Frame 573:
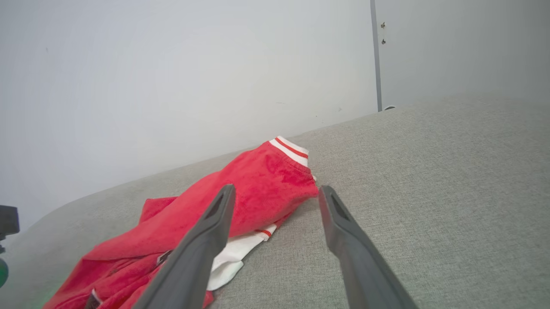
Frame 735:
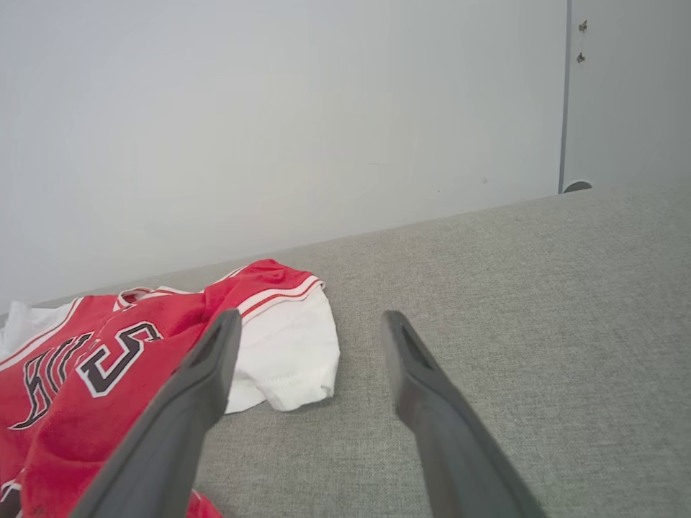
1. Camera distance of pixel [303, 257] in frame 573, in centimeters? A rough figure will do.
19
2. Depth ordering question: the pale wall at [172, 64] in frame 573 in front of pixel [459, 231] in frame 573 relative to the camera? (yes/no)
No.
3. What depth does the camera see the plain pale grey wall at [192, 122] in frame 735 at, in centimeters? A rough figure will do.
51
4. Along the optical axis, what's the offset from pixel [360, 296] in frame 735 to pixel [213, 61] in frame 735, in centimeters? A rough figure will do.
20
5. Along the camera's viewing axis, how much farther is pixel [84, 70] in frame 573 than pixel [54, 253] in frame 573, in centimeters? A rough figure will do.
21
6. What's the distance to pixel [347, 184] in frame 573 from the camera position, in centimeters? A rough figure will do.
24
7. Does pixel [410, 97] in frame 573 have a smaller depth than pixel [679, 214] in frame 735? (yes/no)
No.
